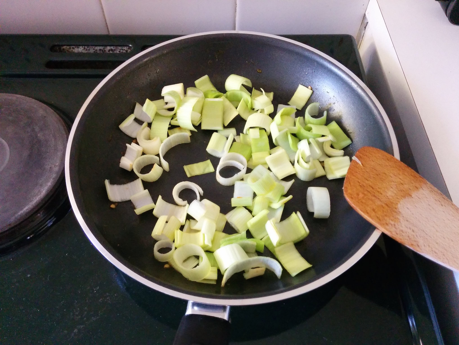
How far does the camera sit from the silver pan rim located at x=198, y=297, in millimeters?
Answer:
It's roughly 317 mm from the lens.
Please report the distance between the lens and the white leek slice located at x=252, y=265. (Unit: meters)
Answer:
About 0.367 m from the camera.
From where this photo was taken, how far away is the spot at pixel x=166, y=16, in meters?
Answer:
Maybe 0.505 m.
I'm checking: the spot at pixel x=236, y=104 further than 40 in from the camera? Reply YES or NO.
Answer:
NO.
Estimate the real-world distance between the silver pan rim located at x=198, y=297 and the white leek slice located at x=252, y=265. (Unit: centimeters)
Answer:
Roughly 6.7 cm in a straight line.
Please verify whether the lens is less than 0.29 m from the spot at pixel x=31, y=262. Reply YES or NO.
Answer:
NO.
